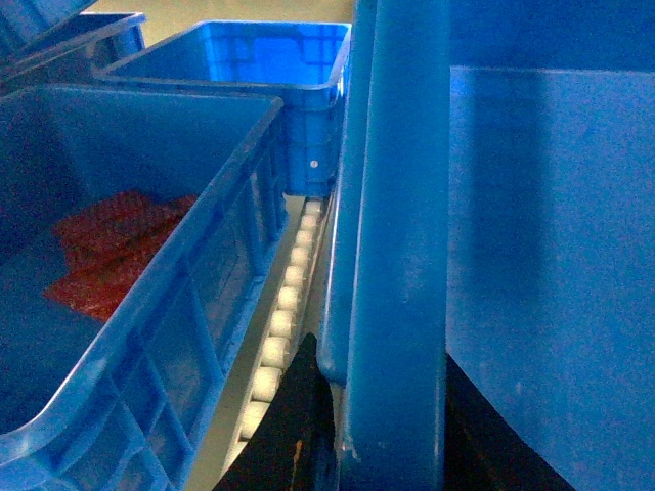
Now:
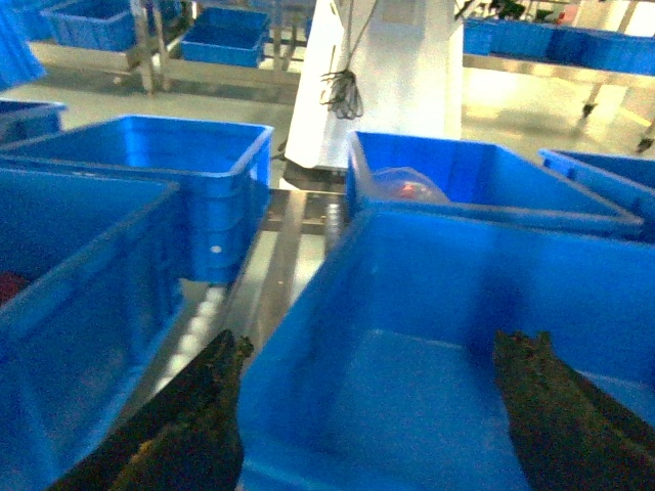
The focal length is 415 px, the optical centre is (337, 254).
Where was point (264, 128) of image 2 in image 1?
[346, 27]
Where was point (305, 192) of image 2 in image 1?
hidden
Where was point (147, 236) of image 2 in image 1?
[261, 156]
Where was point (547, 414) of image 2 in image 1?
on the gripper
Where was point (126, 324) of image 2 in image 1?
[250, 241]
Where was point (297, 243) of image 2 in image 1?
hidden
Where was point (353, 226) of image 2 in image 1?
hidden
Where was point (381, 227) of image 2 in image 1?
hidden
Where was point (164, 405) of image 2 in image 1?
on the gripper
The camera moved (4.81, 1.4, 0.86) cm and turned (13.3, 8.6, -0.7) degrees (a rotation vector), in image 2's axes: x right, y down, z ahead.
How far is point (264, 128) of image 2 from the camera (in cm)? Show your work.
Match in image 1: (346, 27)
Lens distortion: small
Corrected for the turn = (346, 27) rotated by (-13.3, -8.6, 0.7) degrees = (287, 139)
Parallax in x = 287 - 264 = 23 px
Pixels from centre = 287 - 337 = -50 px
Depth = (focal length * move right - pixels from centre * move ahead) / parallax = (415 * 4.81 - (-50) * 0.86) / 23 = (1996.15 - (-43)) / 23 = 2039.15 / 23 = 88.7 cm
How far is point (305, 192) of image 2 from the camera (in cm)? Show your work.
Match in image 1: hidden, so can't triangulate
Depth ≈ 95.6 cm
